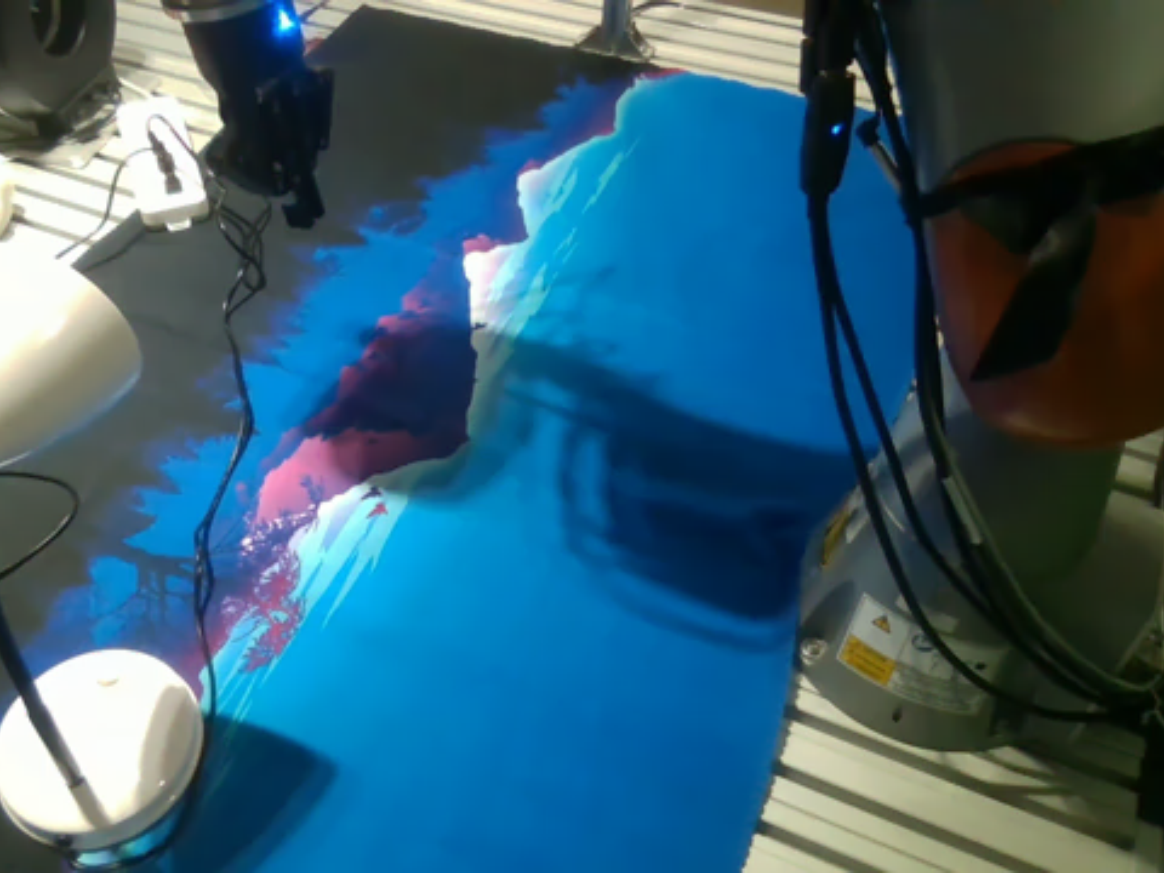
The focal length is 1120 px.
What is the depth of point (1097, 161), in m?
0.460
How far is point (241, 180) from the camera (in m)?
0.772
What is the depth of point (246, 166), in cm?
75.3
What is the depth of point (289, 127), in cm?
78.7
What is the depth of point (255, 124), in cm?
75.5
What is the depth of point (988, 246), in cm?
49.3
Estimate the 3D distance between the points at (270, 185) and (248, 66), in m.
0.087
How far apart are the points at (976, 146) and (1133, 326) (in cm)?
10.1
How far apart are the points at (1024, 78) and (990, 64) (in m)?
0.015
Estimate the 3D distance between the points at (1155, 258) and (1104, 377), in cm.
5.3
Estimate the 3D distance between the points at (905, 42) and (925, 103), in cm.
2.9
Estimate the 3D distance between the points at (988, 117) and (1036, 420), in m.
0.138
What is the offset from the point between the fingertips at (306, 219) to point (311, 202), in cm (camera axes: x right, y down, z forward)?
0.4, -1.2, -0.5
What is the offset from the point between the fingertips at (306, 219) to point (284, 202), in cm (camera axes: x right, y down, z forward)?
-1.2, -0.6, -3.2
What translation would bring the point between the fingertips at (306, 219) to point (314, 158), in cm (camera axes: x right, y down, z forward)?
0.9, -3.9, -2.9
